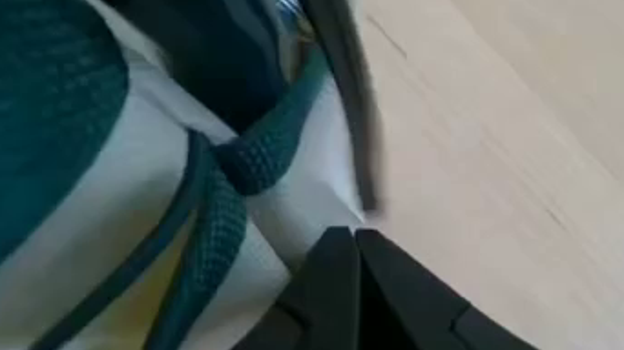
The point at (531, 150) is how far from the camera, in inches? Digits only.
7.0
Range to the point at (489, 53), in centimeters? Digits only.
19.8
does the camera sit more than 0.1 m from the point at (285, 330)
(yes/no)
No.
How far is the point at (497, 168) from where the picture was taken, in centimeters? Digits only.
17.7
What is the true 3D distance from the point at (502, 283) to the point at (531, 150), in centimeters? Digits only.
4.3
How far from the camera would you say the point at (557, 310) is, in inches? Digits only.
6.0
